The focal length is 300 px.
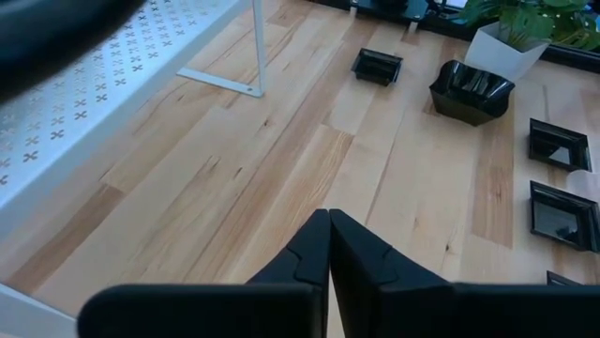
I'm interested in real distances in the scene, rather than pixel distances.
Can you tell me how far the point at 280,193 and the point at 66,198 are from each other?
0.205 meters

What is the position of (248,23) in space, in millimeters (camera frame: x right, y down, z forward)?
(-89, -247, 505)

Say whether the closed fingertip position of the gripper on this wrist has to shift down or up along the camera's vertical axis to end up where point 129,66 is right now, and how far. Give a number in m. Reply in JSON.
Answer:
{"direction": "up", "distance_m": 0.087}

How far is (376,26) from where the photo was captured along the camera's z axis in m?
0.519

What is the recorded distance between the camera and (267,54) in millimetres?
452

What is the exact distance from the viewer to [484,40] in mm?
384

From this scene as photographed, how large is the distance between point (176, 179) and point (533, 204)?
36.0 cm

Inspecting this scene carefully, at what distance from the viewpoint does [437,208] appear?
302 mm

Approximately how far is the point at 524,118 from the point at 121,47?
1.490 feet

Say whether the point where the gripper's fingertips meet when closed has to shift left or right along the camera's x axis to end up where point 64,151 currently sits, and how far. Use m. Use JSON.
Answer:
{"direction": "left", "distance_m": 0.129}

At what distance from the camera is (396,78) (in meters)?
0.420

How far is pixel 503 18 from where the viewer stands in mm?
355

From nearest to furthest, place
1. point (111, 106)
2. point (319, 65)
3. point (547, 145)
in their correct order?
point (111, 106), point (547, 145), point (319, 65)

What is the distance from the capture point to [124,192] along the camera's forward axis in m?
0.295

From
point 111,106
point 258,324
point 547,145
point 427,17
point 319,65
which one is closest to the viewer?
point 258,324

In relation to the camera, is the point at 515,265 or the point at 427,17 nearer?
the point at 515,265

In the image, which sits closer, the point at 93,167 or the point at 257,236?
the point at 257,236

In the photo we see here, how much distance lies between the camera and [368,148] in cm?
34.6

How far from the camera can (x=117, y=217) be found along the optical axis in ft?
0.914

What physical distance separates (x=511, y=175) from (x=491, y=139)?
0.177 ft

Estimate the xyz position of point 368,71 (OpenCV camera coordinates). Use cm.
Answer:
(9.3, -13.9, 42.1)

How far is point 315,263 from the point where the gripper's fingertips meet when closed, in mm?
43

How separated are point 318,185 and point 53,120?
0.709 feet

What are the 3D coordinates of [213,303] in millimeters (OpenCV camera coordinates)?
(-10, 15, 35)

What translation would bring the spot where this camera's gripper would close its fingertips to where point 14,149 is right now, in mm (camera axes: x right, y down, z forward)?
(-152, -30, 38)

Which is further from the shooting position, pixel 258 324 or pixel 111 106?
pixel 111 106

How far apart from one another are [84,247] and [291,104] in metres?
0.262
